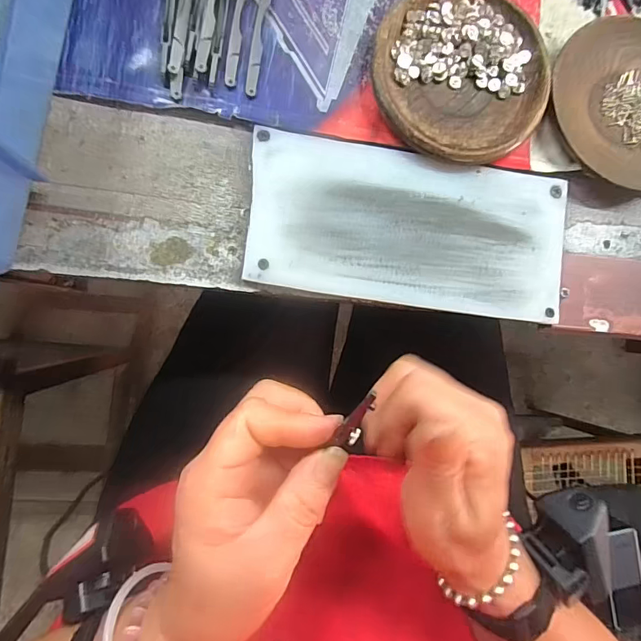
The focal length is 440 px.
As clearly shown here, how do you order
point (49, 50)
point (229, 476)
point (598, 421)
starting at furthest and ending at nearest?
point (598, 421) → point (49, 50) → point (229, 476)

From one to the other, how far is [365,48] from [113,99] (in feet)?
0.512

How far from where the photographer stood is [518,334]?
0.930 metres

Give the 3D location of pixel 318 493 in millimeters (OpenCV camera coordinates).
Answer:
(-1, 76, 199)

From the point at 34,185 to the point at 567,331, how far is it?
0.332 metres

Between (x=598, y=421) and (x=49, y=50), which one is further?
(x=598, y=421)

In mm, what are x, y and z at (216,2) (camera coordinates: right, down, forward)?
(-62, -190, 255)

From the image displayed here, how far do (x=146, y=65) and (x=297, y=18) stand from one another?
0.318ft

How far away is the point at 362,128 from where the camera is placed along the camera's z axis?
265 mm

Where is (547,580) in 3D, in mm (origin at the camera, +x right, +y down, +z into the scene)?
(125, 142, 246)

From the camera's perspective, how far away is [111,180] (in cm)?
25.2

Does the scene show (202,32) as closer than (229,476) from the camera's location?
No

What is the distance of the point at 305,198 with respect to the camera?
257 mm

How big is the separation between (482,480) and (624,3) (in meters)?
0.342

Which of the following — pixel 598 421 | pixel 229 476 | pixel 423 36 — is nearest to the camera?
pixel 229 476

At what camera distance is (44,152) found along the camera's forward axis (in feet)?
0.814

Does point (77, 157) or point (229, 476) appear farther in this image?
point (77, 157)

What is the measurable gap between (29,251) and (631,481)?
0.807m

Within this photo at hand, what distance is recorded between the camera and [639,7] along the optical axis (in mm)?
297

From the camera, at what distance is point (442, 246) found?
26.6 cm

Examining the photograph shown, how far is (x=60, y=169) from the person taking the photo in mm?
249

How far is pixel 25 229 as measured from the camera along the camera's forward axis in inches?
9.60

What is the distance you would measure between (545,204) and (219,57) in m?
0.220
